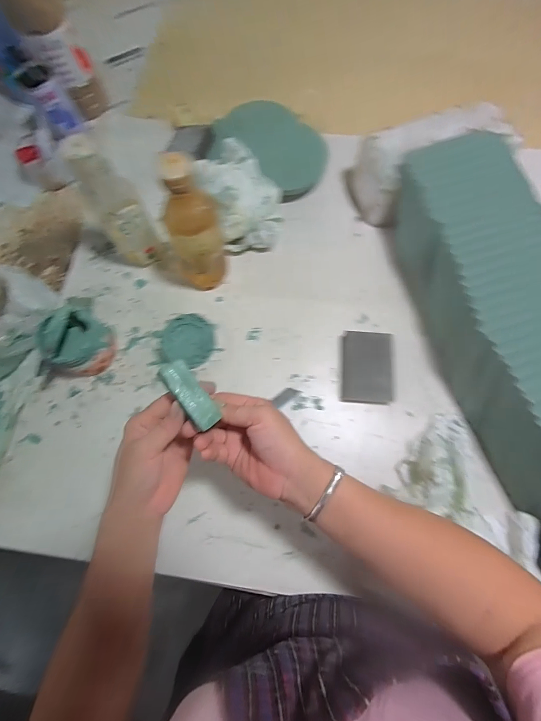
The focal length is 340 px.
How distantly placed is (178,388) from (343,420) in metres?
0.266

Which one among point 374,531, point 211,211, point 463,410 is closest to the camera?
point 374,531

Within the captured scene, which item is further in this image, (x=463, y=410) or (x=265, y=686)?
(x=463, y=410)

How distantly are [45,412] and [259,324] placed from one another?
1.121 ft

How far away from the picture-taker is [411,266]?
19.77 inches

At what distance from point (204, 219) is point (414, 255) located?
0.298m

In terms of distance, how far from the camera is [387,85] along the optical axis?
65.9cm

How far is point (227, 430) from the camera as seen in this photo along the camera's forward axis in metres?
0.351

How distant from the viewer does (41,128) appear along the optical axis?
0.616 meters

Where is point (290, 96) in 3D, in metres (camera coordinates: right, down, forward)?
(0.041, -0.534, 0.682)

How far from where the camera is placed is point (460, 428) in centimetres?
45.6

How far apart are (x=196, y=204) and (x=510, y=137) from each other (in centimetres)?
45.4

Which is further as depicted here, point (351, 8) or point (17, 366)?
point (351, 8)

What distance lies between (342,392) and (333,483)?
0.682 ft

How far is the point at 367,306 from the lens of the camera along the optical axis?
53.5 cm

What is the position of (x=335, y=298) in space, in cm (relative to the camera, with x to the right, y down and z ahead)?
(10.4, -10.0, 54.3)

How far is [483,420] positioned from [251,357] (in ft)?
1.070

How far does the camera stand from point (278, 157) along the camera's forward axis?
65.4 centimetres

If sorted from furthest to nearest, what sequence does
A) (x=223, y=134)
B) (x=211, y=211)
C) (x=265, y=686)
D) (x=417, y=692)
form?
(x=223, y=134), (x=211, y=211), (x=265, y=686), (x=417, y=692)

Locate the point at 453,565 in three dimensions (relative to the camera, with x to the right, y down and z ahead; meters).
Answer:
(0.151, 0.169, 0.279)

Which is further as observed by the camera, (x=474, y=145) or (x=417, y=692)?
(x=474, y=145)

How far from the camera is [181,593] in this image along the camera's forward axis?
136.7 centimetres

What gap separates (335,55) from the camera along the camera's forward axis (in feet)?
2.158
